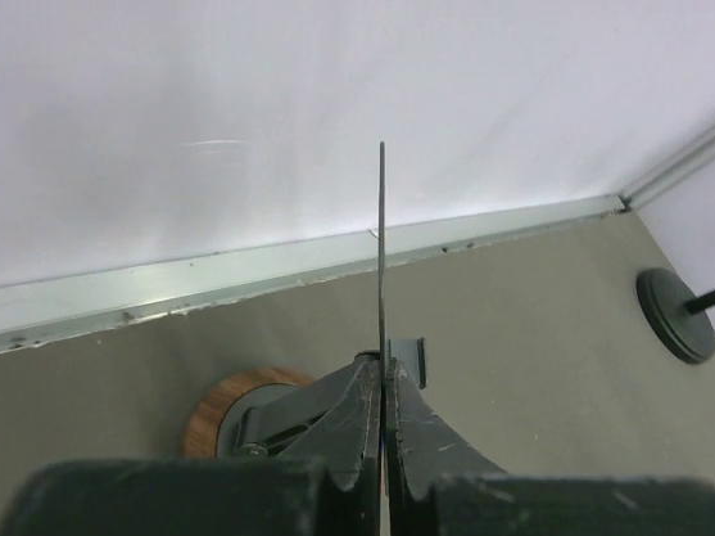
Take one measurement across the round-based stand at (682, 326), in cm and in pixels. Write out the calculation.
True size ≈ 10.8 cm
Edges: (648, 270), (703, 361)
Apparent size = √((703 - 648)² + (361 - 270)²) = 106 px
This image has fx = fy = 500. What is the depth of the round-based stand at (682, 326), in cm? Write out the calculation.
Distance = focal length · true size / apparent size = 500 · 10.8 / 106 = 50.9 cm
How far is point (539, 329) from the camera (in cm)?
39.4
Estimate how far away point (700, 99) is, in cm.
46.2
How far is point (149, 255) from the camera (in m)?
0.242
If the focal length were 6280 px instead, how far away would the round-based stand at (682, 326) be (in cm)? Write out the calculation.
Distance = focal length · true size / apparent size = 6280 · 10.8 / 106 = 639.8 cm
